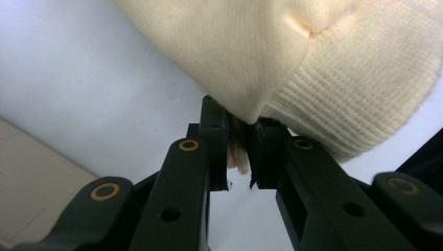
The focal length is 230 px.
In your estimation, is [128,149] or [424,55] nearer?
[424,55]

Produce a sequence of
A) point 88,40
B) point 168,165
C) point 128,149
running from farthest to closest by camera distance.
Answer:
point 128,149 → point 88,40 → point 168,165

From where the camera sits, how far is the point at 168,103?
15.0 cm

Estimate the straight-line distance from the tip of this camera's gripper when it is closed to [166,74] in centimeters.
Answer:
6.1

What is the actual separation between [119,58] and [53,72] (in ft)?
0.14

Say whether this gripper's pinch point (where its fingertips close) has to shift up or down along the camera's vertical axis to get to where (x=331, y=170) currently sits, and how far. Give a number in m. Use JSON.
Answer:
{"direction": "down", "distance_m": 0.018}

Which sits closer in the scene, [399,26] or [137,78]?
[399,26]

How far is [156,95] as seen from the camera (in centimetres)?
14.8

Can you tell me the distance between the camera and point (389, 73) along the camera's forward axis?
0.08 meters

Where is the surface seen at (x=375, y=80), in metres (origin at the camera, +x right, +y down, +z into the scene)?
(0.054, -0.016, 0.079)

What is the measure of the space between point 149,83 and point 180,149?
86 mm

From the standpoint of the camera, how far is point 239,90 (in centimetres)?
8.5

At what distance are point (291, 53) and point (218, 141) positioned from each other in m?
0.04

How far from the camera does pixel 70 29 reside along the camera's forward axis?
0.13 m

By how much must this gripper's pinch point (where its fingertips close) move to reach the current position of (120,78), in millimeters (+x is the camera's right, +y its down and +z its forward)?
(-69, -25, 36)

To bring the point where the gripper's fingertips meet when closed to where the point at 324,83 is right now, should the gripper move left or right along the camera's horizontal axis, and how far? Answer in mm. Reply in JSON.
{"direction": "right", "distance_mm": 28}

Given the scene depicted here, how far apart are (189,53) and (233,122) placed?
0.04 metres

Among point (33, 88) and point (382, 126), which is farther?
point (33, 88)

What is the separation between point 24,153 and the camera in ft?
0.42

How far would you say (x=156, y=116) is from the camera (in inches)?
5.99

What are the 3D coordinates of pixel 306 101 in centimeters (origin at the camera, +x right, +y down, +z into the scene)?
(2.9, -0.8, 7.6)

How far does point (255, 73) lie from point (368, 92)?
0.04 meters

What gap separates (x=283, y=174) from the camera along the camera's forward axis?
0.264 ft

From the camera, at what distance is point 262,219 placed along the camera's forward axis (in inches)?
7.22

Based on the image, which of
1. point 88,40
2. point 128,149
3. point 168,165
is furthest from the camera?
point 128,149

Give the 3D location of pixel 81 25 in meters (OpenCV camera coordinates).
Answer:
(-0.083, -0.059, 0.133)
